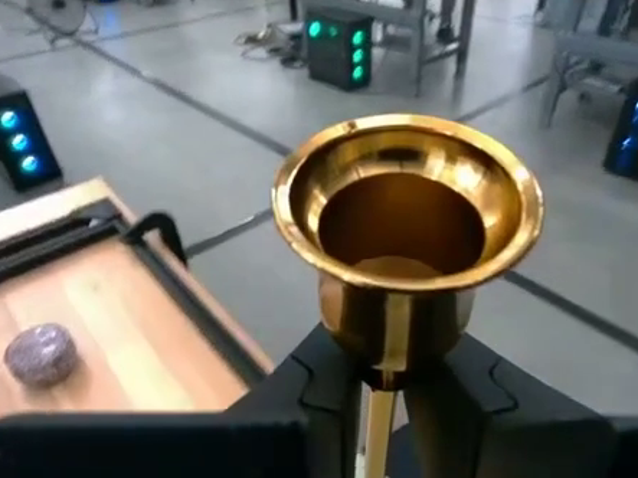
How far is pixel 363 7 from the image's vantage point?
3.181 m

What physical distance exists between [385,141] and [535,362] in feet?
5.342

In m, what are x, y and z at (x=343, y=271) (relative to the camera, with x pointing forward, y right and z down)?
(0.064, 0.003, 0.004)

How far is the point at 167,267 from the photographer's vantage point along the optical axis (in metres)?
0.629

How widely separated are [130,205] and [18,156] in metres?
0.635

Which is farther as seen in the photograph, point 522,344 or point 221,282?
point 221,282

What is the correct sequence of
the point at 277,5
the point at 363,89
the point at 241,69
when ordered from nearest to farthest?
the point at 363,89 < the point at 241,69 < the point at 277,5

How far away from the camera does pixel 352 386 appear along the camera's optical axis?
70mm

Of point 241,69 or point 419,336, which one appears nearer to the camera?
point 419,336

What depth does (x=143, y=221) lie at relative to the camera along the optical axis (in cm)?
67.7

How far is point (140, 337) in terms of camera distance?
0.555m

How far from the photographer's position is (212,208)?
229.0cm

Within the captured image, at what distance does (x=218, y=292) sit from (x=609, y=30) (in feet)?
8.178

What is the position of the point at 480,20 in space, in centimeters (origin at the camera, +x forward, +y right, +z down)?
(459.2, 161.7, -218.5)

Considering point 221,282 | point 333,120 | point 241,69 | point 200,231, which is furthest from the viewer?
point 241,69

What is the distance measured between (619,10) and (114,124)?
119.94 inches

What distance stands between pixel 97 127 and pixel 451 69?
2599 millimetres

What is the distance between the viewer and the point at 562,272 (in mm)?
1818

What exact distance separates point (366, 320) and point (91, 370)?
535 millimetres

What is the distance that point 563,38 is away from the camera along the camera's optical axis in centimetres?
251.2

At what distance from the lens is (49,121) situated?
3.163m

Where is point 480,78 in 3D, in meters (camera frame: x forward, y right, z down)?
(3.465, 1.218, -1.211)

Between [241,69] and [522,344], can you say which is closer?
[522,344]
